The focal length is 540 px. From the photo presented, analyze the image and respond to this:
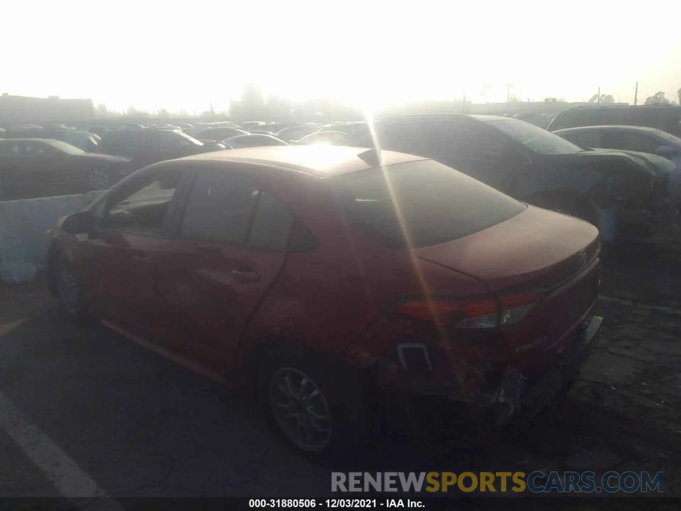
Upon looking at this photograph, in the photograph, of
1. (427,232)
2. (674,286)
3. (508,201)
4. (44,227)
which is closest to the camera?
(427,232)

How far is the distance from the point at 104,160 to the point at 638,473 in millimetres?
12598

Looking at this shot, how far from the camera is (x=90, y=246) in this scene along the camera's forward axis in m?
4.39

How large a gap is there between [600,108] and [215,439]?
12.6m

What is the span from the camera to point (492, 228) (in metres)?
3.05

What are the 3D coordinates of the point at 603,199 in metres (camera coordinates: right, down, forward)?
(3.10, -0.66, 6.43)

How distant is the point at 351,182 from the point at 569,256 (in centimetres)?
124

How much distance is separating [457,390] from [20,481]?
7.96 ft

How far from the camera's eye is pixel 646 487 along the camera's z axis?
2.78 m

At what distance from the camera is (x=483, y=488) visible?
2859 millimetres

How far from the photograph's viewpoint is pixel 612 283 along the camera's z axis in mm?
5828

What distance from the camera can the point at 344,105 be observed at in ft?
262

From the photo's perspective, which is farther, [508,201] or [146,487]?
[508,201]

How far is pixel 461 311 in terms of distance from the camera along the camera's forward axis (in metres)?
2.37

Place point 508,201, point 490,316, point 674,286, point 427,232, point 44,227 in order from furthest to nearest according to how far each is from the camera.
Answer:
1. point 44,227
2. point 674,286
3. point 508,201
4. point 427,232
5. point 490,316

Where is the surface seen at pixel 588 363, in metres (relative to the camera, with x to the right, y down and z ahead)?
(1.84, 0.80, 4.05)

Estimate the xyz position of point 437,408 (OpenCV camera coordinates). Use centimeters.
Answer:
(43, 68, 242)

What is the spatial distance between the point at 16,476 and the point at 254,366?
4.70 feet

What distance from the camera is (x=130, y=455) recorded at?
320 centimetres

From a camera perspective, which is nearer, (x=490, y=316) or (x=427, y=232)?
(x=490, y=316)

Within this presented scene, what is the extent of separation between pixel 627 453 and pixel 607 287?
9.89 ft

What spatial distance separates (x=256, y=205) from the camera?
10.4 feet
